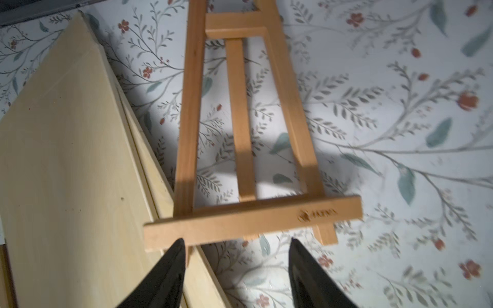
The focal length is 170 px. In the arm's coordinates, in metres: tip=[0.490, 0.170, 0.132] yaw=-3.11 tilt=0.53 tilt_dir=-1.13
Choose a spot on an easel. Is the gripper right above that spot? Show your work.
Easel: at (252, 217)
Spot straight below the gripper: (254, 216)
Gap right in the image ≈ -0.002 m
Gap up in the image ≈ -0.001 m
Image right, in the arm's axes = (cos(yaw), sin(yaw)) = (cos(-3.11), sin(-3.11)) = (-1.000, -0.032)
Image up, in the arm's axes = (-sin(yaw), cos(yaw)) = (0.032, -1.000)
Move = gap right × image right + gap up × image up = -0.002 × (-1.000, -0.032) + (-0.001) × (0.032, -1.000) = (0.002, 0.001) m
Goal = tip + move = (0.490, 0.170) + (0.002, 0.001) = (0.492, 0.171) m
Distance to move = √(0.002² + 0.001²) = 0.002 m
Lined up (within 0.02 m)? 0.002 < 0.02, so yes
